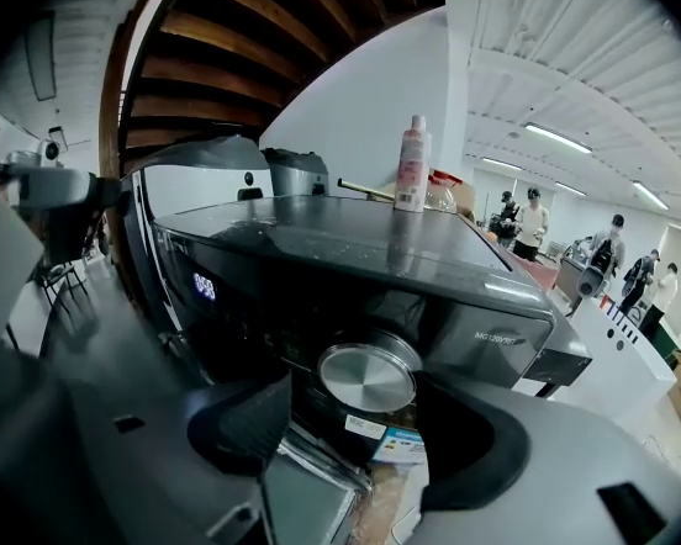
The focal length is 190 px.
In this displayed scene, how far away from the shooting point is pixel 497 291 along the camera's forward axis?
0.280ft

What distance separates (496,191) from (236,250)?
20.178 feet

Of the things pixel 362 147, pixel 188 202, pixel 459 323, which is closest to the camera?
pixel 459 323

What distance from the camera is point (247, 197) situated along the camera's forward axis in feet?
2.182

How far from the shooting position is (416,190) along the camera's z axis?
37.9cm

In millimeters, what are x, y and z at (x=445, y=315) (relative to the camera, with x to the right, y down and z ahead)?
(55, 22, 88)

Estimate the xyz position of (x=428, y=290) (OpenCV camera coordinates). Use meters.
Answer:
(0.045, 0.009, 0.090)

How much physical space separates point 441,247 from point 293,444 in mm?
270

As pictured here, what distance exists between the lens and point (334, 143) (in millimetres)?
1376

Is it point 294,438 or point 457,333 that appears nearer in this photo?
point 457,333

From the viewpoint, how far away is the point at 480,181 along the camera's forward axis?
404.3 centimetres

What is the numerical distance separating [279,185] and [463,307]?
123.7 centimetres

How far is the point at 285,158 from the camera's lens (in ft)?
3.463

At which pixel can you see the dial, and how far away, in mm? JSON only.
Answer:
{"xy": [370, 371], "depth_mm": 97}

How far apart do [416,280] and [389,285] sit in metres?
0.015

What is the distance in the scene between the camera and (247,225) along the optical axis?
7.57 inches

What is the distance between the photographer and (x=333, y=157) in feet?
4.683

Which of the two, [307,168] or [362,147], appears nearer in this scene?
[307,168]
